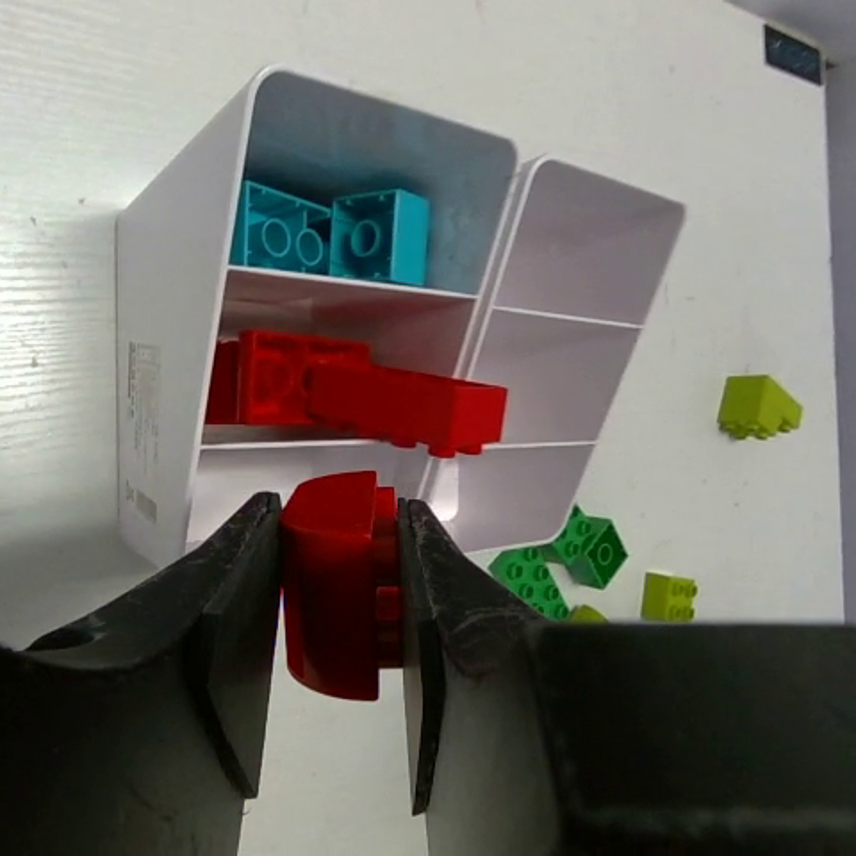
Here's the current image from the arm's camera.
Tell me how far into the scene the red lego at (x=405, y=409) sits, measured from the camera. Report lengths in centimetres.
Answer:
22.1 centimetres.
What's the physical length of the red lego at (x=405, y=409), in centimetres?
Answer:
It measures roughly 6.6 centimetres.
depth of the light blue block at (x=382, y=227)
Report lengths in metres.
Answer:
The depth is 0.252 metres.
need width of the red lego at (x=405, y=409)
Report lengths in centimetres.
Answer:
It's about 2.3 centimetres across.
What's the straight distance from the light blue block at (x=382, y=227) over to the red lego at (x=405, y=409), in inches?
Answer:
About 2.9 inches.
